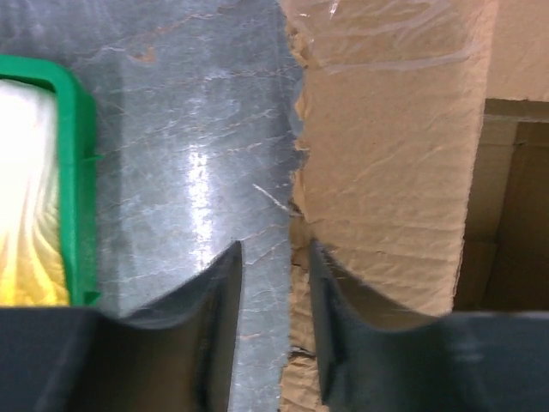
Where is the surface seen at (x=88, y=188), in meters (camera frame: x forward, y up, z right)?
(0.266, 0.015, -0.152)

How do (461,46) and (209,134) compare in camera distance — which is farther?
(209,134)

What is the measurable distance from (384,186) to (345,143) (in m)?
0.024

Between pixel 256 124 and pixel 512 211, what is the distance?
0.248 m

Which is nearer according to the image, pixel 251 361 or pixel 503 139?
pixel 503 139

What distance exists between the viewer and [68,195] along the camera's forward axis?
22.7cm

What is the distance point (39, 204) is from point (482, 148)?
35.6 centimetres

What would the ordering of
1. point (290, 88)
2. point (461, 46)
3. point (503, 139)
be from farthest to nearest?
1. point (503, 139)
2. point (290, 88)
3. point (461, 46)

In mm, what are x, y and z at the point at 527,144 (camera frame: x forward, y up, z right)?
(291, 54, 217)

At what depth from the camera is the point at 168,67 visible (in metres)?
0.269

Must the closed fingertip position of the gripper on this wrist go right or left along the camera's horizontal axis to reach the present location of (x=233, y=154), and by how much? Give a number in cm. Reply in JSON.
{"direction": "left", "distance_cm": 3.7}

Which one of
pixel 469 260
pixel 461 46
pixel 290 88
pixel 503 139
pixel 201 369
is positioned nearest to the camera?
pixel 201 369

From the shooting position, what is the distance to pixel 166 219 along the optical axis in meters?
0.298

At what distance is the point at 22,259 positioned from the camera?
0.700 feet

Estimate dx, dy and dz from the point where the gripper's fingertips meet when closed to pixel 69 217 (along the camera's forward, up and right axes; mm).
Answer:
(81, 12, -143)

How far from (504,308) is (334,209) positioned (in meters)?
0.281

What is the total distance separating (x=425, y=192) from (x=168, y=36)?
23.5 centimetres

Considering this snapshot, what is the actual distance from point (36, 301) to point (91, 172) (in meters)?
0.104

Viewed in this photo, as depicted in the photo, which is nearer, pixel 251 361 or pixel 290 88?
pixel 290 88

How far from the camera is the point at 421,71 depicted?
0.124 meters

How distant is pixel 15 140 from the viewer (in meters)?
0.212

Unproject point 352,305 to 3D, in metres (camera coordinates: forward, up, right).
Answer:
(0.079, -0.023, 0.017)

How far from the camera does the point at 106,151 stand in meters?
0.281

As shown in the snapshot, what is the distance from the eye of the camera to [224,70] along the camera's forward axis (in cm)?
27.2

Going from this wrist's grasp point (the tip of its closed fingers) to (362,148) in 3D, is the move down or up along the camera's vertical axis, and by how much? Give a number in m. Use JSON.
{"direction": "up", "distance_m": 0.043}

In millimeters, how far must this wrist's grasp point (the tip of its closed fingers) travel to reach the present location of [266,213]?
154

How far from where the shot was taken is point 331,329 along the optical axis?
8.6 cm
